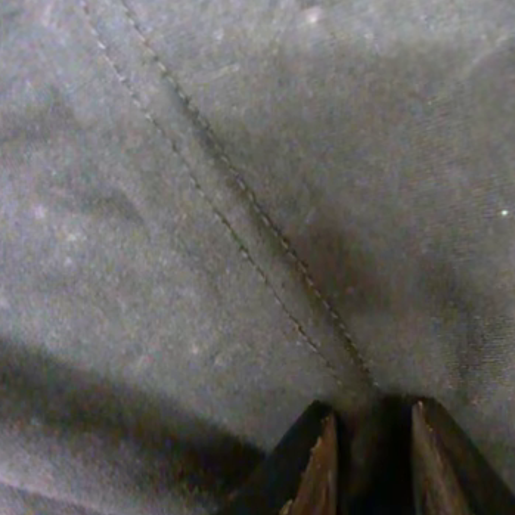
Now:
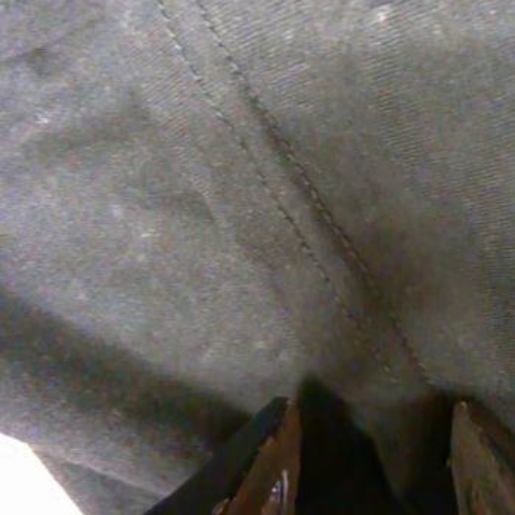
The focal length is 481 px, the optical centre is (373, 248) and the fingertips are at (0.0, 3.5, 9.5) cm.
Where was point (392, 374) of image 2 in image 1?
[338, 376]
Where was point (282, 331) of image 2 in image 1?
[218, 335]
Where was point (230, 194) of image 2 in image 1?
[163, 198]
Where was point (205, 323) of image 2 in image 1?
[137, 329]
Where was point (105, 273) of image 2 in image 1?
[28, 278]
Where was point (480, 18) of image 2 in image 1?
[410, 23]
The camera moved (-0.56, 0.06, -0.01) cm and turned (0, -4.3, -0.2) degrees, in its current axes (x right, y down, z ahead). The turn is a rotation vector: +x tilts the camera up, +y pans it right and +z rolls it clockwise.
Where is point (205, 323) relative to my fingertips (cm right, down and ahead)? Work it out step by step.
Match in image 1: (137, 329)
Lens distortion: small
Corrected for the turn = (137, 329) rotated by (0, 4.3, 0.2) degrees = (180, 326)
Disparity in x = 180 - 205 = -25 px
Pixels from centre = 180 - 373 = -193 px
Depth = (focal length × move right - pixels from centre × move ahead) / disparity = (481 × (-0.56) - (-193) × (-0.01)) / (-25) = (-269.36 - 1.93) / (-25) = -271.29 / (-25) = 10.9 cm
Right of the camera = (x - centre x) × depth / focal length = (205 - 373) × 10.9 / 481 = -3.8 cm
Down from the camera = (y - centre y) × depth / focal length = (323 - 248) × 10.9 / 481 = 1.7 cm
From the fingertips = (right, down, depth) - fingertips = (-3.8, 1.7, 10.9) - (0.0, 3.5, 9.5) = (-3.8, -1.8, 1.4) cm
Between the fingers? no
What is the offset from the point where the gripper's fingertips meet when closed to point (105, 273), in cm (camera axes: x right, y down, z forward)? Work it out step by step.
Match in image 1: (28, 278)
Lens distortion: small
Corrected for the turn = (28, 278) rotated by (0, 4.3, 0.2) degrees = (80, 275)
Disparity in x = 80 - 105 = -25 px
Pixels from centre = 80 - 373 = -293 px
Depth = (focal length × move right - pixels from centre × move ahead) / disparity = (481 × (-0.56) - (-293) × (-0.01)) / (-25) = (-269.36 - 2.93) / (-25) = -272.29 / (-25) = 10.9 cm
Right of the camera = (x - centre x) × depth / focal length = (105 - 373) × 10.9 / 481 = -6.1 cm
Down from the camera = (y - centre y) × depth / focal length = (273 - 248) × 10.9 / 481 = 0.6 cm
From the fingertips = (right, down, depth) - fingertips = (-6.1, 0.6, 10.9) - (0.0, 3.5, 9.5) = (-6.1, -2.9, 1.4) cm
Between the fingers? no
